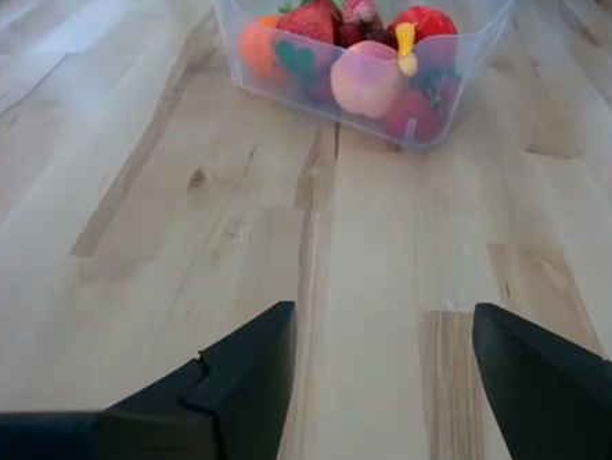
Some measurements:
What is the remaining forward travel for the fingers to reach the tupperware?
approx. 0.219 metres
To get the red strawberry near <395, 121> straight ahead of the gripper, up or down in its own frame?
up
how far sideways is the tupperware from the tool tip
0.041 metres to the left
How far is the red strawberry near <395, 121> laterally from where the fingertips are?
0.021 metres to the right
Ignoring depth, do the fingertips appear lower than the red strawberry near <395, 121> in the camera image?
yes
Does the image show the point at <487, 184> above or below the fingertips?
above
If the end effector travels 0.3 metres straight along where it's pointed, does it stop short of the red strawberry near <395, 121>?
no
